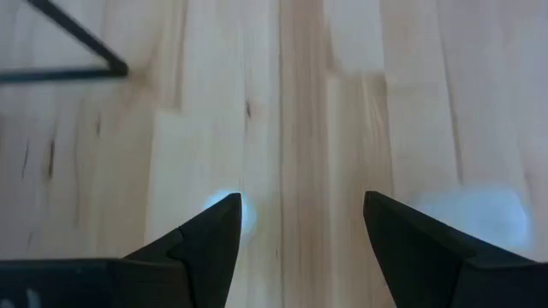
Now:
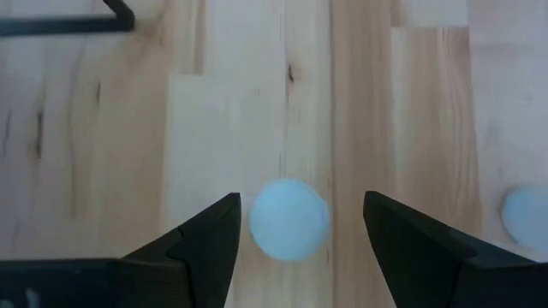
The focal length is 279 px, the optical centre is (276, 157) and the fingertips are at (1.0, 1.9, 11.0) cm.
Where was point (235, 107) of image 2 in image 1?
[206, 136]
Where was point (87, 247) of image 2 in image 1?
[86, 251]
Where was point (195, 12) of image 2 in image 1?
[176, 61]
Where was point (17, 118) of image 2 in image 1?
[33, 148]
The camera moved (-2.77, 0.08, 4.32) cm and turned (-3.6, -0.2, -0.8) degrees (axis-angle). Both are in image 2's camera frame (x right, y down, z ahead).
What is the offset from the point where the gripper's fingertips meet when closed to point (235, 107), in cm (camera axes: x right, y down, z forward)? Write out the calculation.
Same point in image 1: (206, 136)
Lens distortion: small
Without the rotation = (206, 136) rotated by (3.6, 0.2, 0.8) degrees = (207, 117)
Disparity in x = 207 - 235 = -28 px
Pixels from centre = 207 - 276 = -69 px
Depth = (focal length * move right - pixels from centre * move ahead) / disparity = (279 * (-2.77) - (-69) * 4.32) / (-28) = (-772.83 - (-298.08)) / (-28) = -474.75 / (-28) = 17.0 cm
Right of the camera = (x - centre x) * depth / focal length = (235 - 276) * 17.0 / 279 = -2.5 cm
Down from the camera = (y - centre y) * depth / focal length = (107 - 157) * 17.0 / 279 = -3.0 cm
From the fingertips = (right, down, depth) - fingertips = (-2.5, -3.0, 17.0) - (1.0, 1.9, 11.0) = (-3.5, -4.9, 6.0) cm
Would the fingertips close on that exact spot? no
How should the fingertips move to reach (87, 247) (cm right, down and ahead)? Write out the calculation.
Same point in image 1: (86, 251)
Lens distortion: small
Without the rotation = (86, 251) rotated by (3.6, 0.2, 0.8) degrees = (90, 229)
Disparity in y = 229 - 247 = -18 px
Pixels from centre = 229 - 157 = 72 px
Depth = (focal length * move down - pixels from centre * move ahead) / disparity = (279 * 0.08 - 72 * 4.32) / (-18) = (22.32 - 311.04) / (-18) = -288.72 / (-18) = 16.0 cm
Right of the camera: about -11.0 cm
Down from the camera: about 5.3 cm
From the fingertips = (right, down, depth) - fingertips = (-11.0, 5.3, 16.0) - (1.0, 1.9, 11.0) = (-12.0, 3.4, 5.0) cm
Would the fingertips close on that exact spot? no
